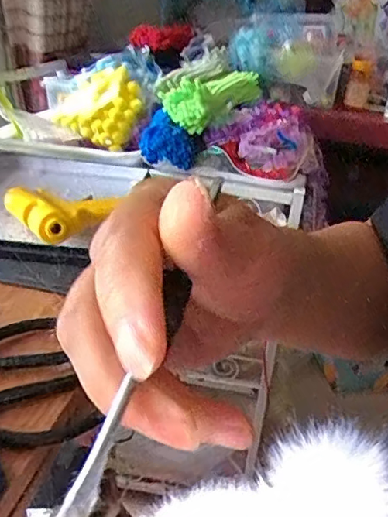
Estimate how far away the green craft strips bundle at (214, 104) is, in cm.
88.1
